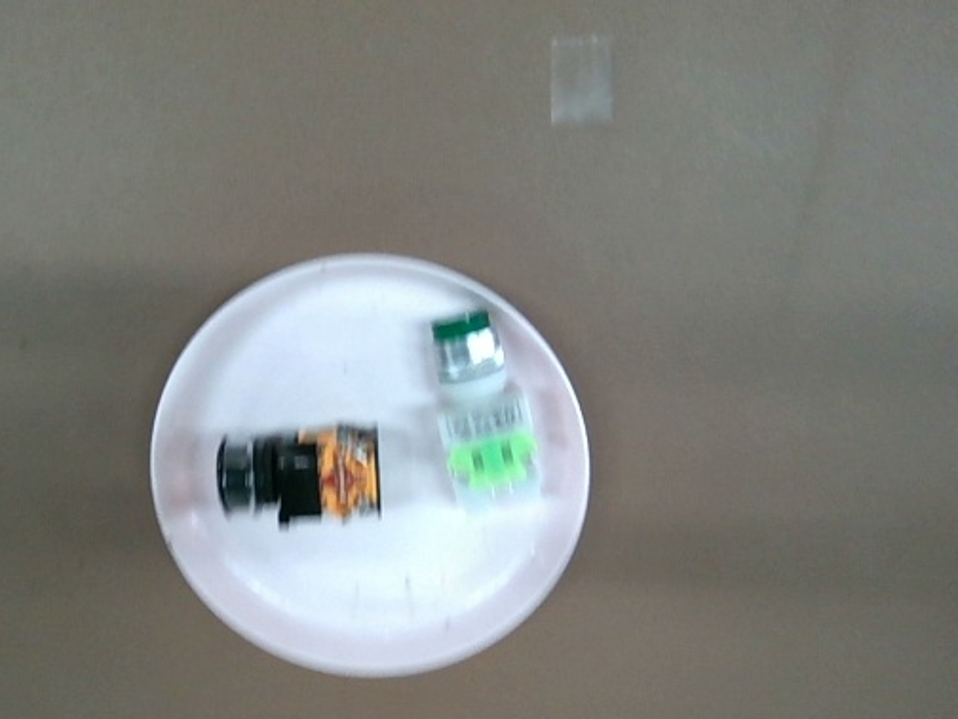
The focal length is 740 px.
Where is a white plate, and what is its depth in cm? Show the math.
Pixel: (405, 590)
Opposite edges: (153, 465), (588, 465)
Size in the image = 588 - 153 = 435 px
Actual size: about 18.4 cm
Depth = focal length * actual size / size in the image = 740 * 18.4 / 435 = 31.3 cm
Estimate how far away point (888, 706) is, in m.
0.357
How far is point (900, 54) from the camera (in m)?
0.272
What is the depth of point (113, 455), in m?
0.330
